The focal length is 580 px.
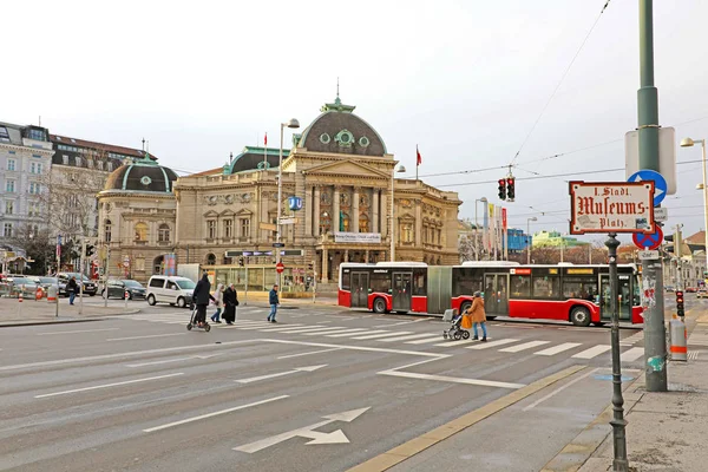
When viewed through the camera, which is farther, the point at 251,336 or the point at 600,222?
the point at 251,336

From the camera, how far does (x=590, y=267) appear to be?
26406mm

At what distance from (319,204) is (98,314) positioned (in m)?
51.0

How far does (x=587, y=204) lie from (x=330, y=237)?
223 ft

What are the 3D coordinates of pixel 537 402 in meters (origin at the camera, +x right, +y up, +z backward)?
(2.91, -2.65, -9.16)

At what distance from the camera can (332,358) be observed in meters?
14.1

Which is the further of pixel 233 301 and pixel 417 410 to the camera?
pixel 233 301

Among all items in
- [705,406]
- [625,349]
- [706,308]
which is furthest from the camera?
[706,308]

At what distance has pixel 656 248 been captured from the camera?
884 centimetres

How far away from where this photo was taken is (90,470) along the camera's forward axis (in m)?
5.65

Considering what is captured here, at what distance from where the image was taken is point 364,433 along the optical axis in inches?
285

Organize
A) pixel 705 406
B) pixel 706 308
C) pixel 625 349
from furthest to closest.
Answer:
pixel 706 308
pixel 625 349
pixel 705 406

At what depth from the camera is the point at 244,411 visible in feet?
27.2

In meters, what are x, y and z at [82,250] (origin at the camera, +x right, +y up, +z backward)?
(-13.90, -0.75, -29.53)

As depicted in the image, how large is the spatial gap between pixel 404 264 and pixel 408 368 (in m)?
20.1

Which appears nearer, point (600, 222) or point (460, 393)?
point (600, 222)

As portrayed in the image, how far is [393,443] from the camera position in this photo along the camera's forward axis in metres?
6.85

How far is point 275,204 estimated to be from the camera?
254ft

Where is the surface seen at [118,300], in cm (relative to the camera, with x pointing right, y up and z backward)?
(-1746, -477, -4288)

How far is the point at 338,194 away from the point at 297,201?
3262cm

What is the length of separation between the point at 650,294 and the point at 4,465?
915 cm

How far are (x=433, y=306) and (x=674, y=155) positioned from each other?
22408mm

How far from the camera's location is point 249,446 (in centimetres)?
655
